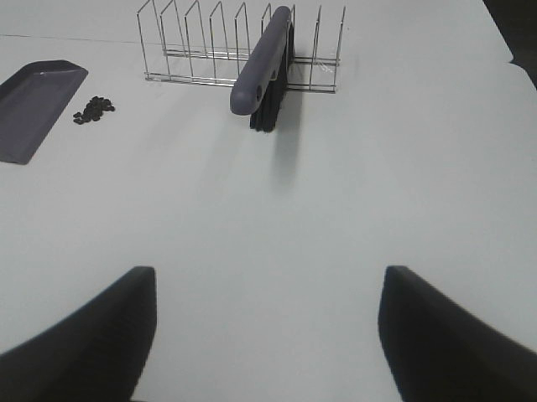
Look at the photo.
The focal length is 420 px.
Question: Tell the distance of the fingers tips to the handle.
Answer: 36.6 cm

